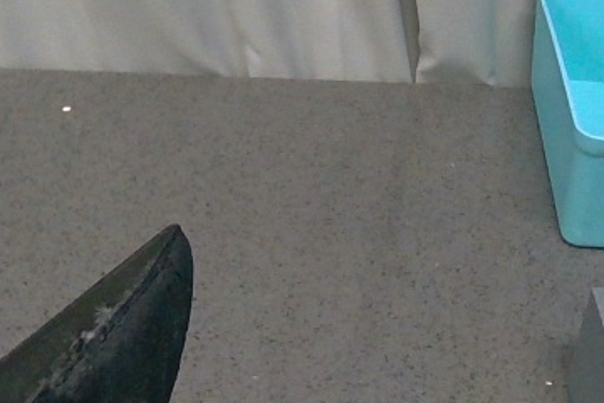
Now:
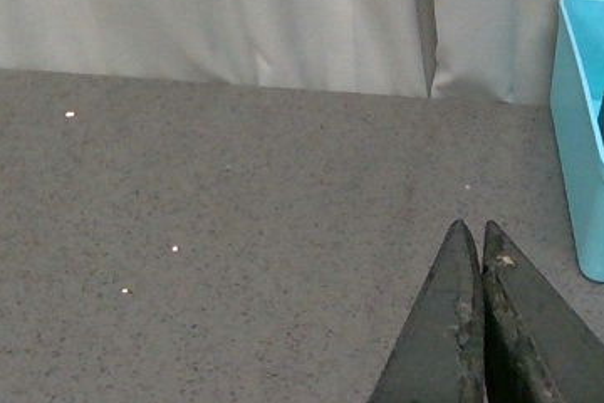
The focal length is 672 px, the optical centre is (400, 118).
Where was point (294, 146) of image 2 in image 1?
[285, 132]
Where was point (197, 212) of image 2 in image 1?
[193, 195]
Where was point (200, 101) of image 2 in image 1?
[193, 93]
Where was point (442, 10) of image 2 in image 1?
out of view
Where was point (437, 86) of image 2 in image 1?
[421, 71]
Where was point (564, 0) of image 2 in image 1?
out of view
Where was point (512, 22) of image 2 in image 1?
[491, 7]
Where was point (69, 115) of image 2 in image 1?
[66, 109]
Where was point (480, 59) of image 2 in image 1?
[462, 44]
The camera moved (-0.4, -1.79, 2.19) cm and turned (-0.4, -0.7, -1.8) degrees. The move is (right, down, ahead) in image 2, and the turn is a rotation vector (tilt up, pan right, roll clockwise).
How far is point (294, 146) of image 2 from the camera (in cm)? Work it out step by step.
In image 1: (285, 132)
Lens distortion: small
Corrected for the turn = (285, 132) rotated by (0.4, 0.7, 1.8) degrees = (293, 124)
Shift in y = 124 − 146 = -22 px
Pixels from centre = 124 − 118 = 6 px
Depth = (focal length × move down − pixels from centre × move ahead) ÷ shift = (672 × (-1.79) − 6 × 2.19) ÷ (-22) = (-1202.88 − 13.14) ÷ (-22) = -1216.02 ÷ (-22) = 55.3 cm
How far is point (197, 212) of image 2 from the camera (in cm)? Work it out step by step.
In image 1: (193, 195)
Lens distortion: small
Corrected for the turn = (193, 195) rotated by (0.4, 0.7, 1.8) degrees = (200, 184)
Shift in y = 184 − 212 = -28 px
Pixels from centre = 184 − 118 = 66 px
Depth = (focal length × move down − pixels from centre × move ahead) ÷ shift = (672 × (-1.79) − 66 × 2.19) ÷ (-28) = (-1202.88 − 144.54) ÷ (-28) = -1347.42 ÷ (-28) = 48.1 cm
